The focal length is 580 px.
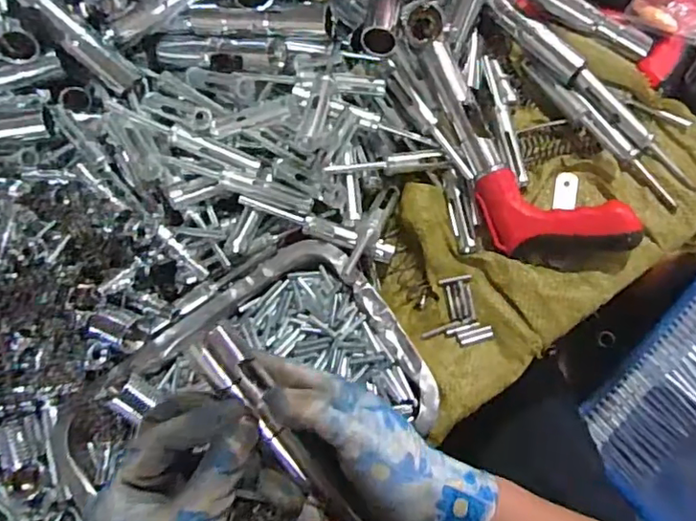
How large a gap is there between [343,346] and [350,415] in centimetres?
13.6

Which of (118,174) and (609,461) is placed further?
(609,461)

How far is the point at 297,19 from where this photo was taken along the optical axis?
0.505 meters

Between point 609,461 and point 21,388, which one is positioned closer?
point 21,388

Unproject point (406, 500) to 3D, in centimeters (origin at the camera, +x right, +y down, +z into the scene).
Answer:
(3.6, 13.4, 33.6)

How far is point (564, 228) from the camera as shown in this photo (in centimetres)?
44.5

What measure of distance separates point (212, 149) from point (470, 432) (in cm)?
38.9

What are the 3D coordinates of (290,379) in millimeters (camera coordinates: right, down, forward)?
(-32, 72, 368)

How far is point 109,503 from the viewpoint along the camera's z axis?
333 millimetres

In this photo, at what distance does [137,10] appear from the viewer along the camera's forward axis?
538 millimetres

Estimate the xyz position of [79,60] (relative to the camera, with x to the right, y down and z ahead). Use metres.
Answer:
(-0.219, -0.169, 0.514)

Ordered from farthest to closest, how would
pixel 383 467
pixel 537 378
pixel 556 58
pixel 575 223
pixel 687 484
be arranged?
pixel 687 484 > pixel 537 378 > pixel 556 58 > pixel 575 223 > pixel 383 467

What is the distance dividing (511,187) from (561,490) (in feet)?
1.019

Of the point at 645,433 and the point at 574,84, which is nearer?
the point at 574,84

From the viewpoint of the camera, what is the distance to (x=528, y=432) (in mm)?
583

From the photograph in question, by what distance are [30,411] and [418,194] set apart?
1.092ft

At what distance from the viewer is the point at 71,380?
46.4 centimetres

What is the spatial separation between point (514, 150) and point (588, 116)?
0.244 feet

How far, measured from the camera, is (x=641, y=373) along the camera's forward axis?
0.819 m

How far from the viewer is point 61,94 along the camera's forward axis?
0.543 metres

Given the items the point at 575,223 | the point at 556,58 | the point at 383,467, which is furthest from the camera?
the point at 556,58

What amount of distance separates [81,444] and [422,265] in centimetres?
29.1

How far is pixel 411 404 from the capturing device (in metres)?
0.447
